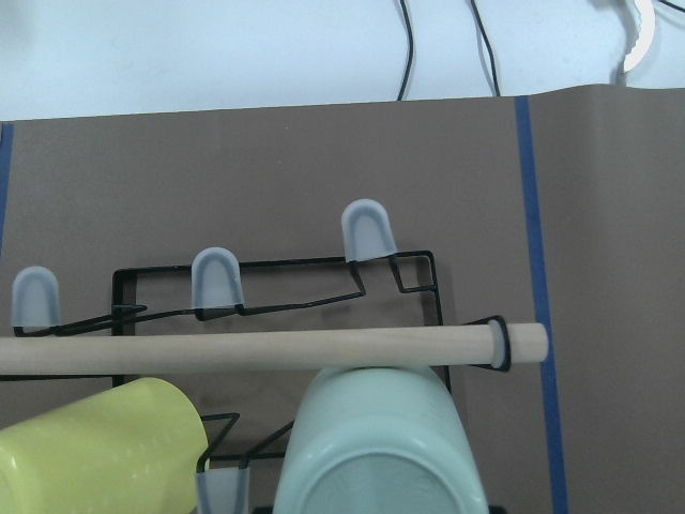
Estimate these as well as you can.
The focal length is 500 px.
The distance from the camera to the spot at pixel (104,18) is 52 cm.
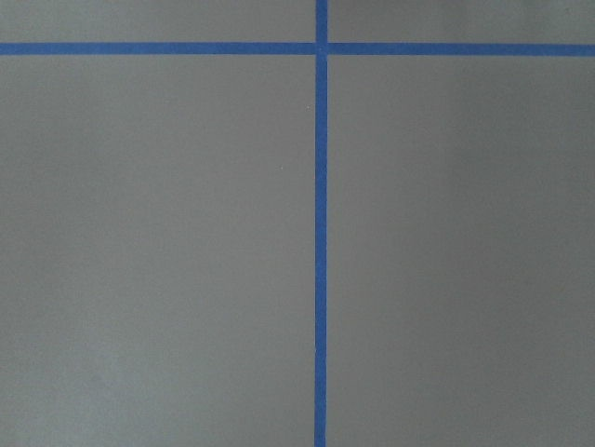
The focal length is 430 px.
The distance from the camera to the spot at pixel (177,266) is 38 cm.
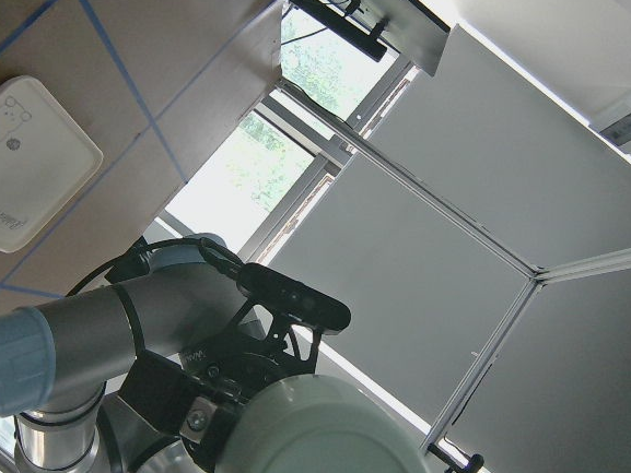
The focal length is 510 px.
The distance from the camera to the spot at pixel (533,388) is 228 cm.
